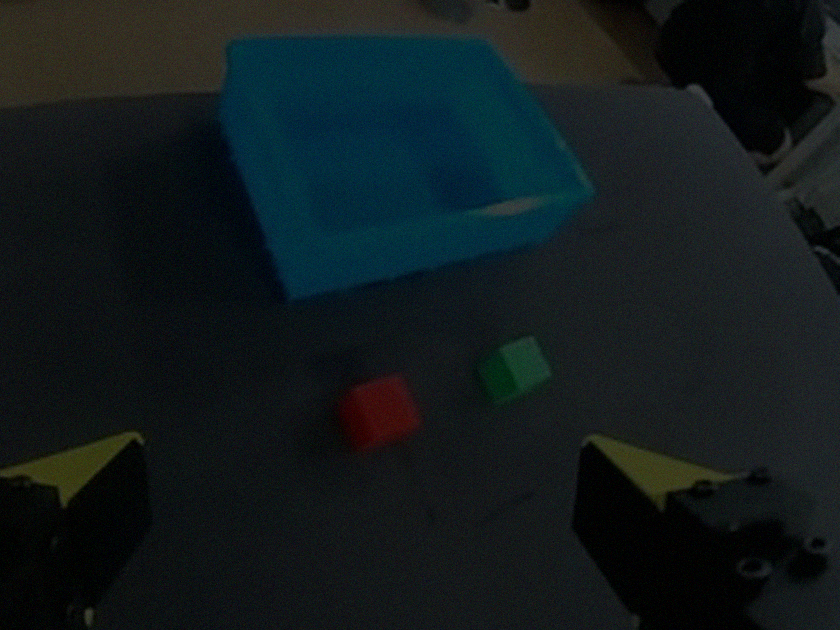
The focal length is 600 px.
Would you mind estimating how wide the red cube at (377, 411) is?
around 4.1 centimeters

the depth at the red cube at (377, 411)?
around 30.0 centimeters

